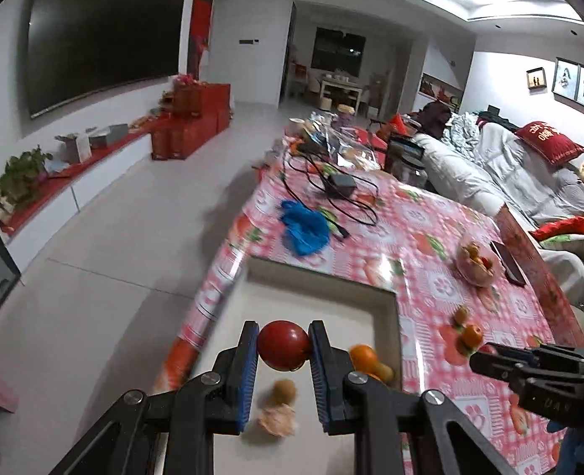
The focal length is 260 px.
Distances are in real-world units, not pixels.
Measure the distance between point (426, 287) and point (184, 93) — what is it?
245.9cm

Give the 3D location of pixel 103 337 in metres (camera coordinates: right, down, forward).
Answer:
(-0.714, 0.360, 0.728)

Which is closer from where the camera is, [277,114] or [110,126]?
[110,126]

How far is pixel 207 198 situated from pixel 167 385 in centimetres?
146.2

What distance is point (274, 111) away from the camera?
390.4 centimetres

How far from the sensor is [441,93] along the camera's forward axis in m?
3.725

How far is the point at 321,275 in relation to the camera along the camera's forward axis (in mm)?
335

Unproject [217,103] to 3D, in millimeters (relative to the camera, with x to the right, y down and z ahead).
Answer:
(-757, -1420, 2357)

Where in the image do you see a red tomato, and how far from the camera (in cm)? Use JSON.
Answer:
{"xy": [283, 345], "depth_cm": 9.7}

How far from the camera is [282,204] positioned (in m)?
0.499

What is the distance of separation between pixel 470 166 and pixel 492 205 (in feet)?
2.227

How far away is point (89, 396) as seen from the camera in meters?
0.541

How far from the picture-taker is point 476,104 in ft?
7.857

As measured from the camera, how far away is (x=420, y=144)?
2.251 meters

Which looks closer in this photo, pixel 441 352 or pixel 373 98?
pixel 441 352

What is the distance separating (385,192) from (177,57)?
2701mm

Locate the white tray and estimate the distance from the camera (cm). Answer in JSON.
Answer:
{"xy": [322, 288], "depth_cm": 34.2}

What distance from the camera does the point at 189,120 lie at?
2018 mm

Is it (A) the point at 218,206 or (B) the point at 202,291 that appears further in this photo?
(A) the point at 218,206
